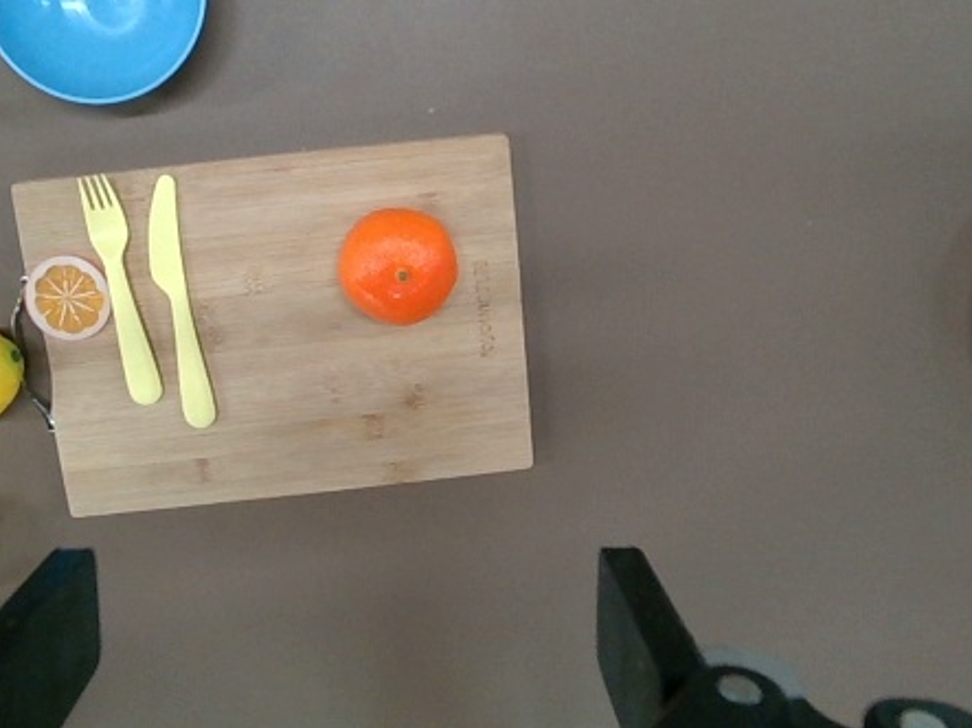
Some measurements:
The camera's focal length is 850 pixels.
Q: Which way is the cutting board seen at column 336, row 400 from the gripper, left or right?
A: Left, I think.
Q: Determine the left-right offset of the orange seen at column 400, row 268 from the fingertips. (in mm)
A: About 7 millimeters right.
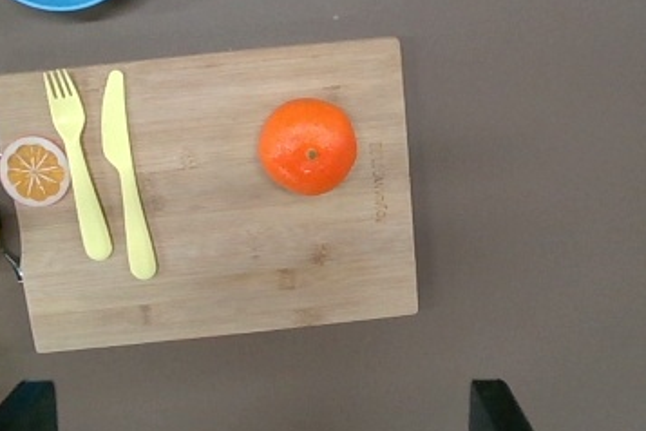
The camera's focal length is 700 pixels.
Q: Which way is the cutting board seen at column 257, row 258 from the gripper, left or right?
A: Left, I think.
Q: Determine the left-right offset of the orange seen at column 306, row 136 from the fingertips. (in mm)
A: About 7 millimeters right.
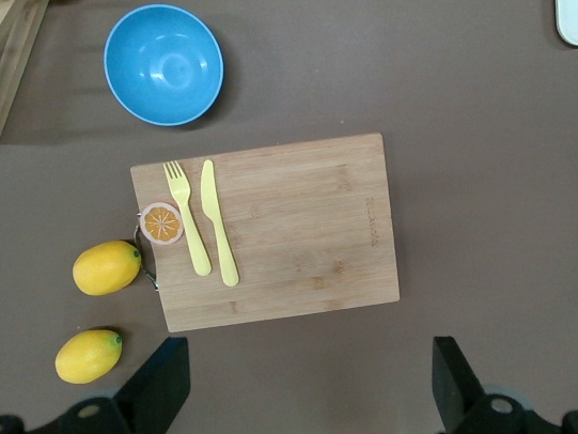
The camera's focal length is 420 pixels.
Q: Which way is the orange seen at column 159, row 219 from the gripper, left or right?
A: Left, I think.
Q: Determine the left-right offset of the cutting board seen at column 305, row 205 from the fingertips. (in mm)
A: About 34 millimeters left.
